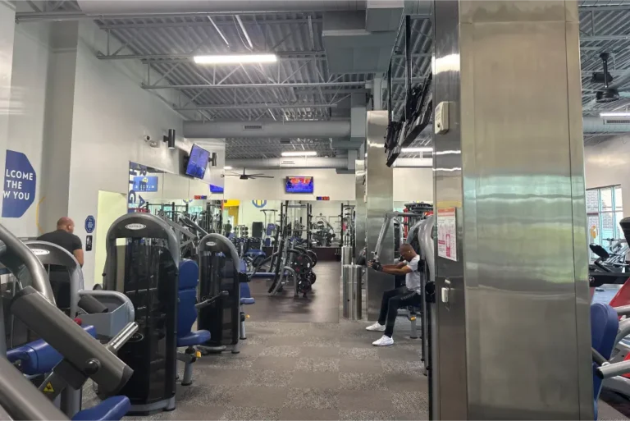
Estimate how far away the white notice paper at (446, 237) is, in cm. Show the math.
Edge pixels: (446, 207), (447, 259)
Physical size ≈ 23.4 cm
Size in the image = sqrt((447 - 446)^2 + (259 - 207)^2) = 52 px
Focal length ≈ 380 px
Depth = focal length * physical size / size in the image = 380 * 23.4 / 52 = 171.0 cm
